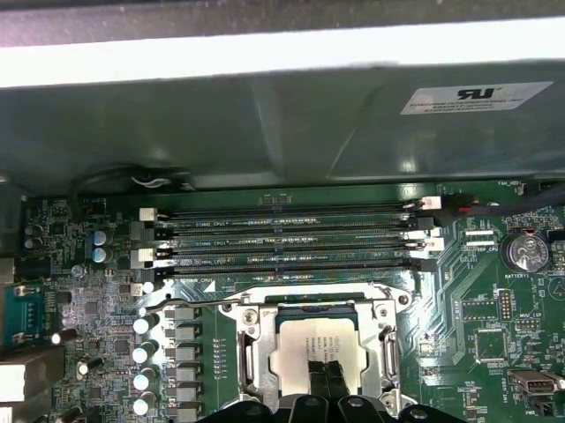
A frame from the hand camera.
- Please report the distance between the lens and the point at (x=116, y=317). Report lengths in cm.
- 18.9 centimetres
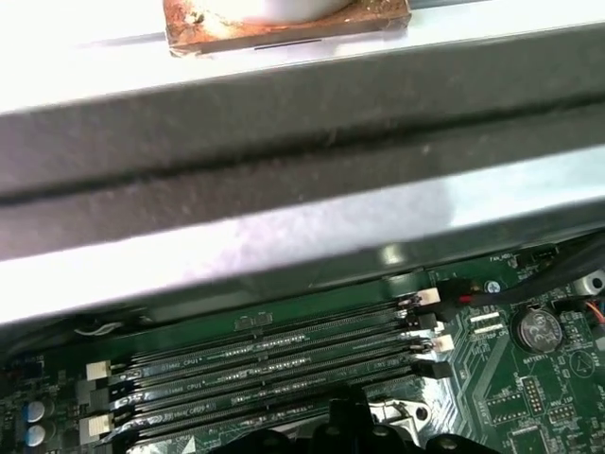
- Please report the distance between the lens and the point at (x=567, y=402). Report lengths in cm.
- 17.5 centimetres
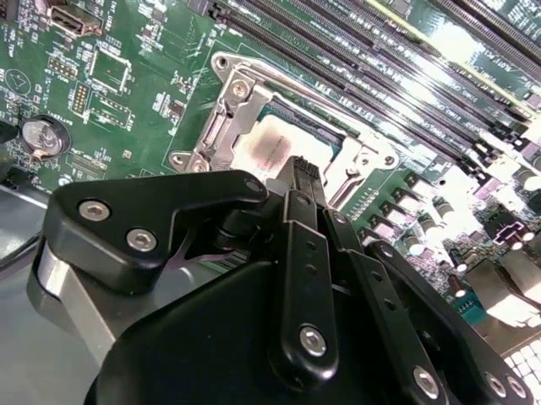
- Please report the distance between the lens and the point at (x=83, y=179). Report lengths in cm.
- 19.0 centimetres
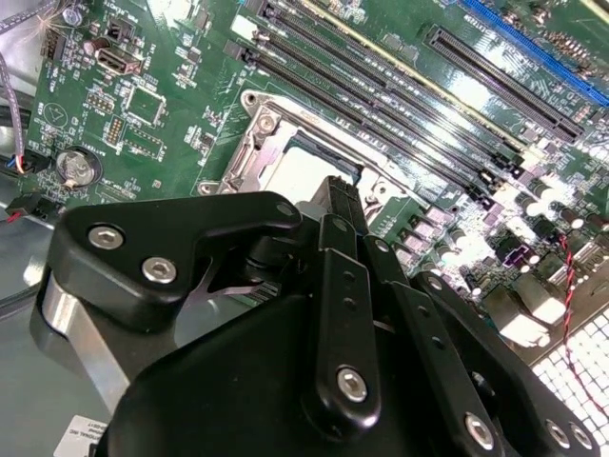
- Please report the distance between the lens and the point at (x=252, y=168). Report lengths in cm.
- 19.7 centimetres
